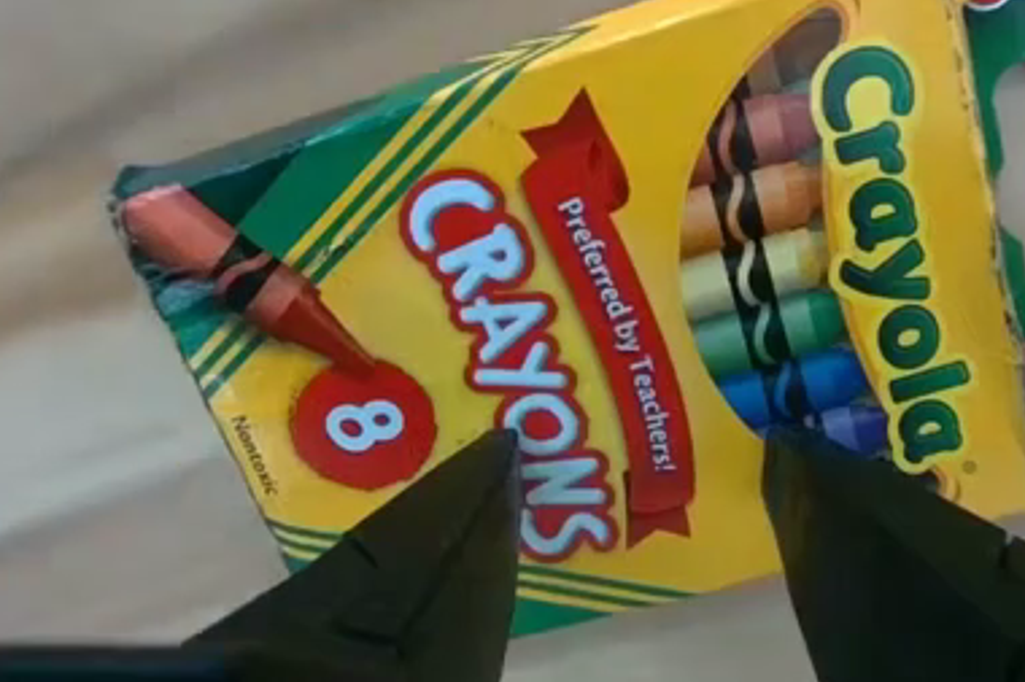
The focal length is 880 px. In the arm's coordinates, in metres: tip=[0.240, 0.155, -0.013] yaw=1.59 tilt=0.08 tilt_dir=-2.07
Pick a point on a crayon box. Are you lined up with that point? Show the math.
Crayon box: pixel (621, 276)
Spot straight below the gripper: (657, 459)
Gap right in the picture ≈ -0.004 m
Gap up in the picture ≈ 0.027 m
Picture right, in the arm's axes = (cos(yaw), sin(yaw)) = (cos(1.59), sin(1.59)) = (-0.019, 1.000)
Picture up, in the arm's axes = (-sin(yaw), cos(yaw)) = (-1.000, -0.019)
Move = gap right · picture right + gap up · picture up = -0.004 · (-0.019, 1.000) + 0.027 · (-1.000, -0.019) = (-0.027, -0.005) m
Target = tip + move = (0.240, 0.155) + (-0.027, -0.005) = (0.213, 0.150) m
Distance to move = √((-0.027)² + (-0.005)²) = 0.027 m
Lined up (within 0.02 m)? 0.027 ≥ 0.02, so no
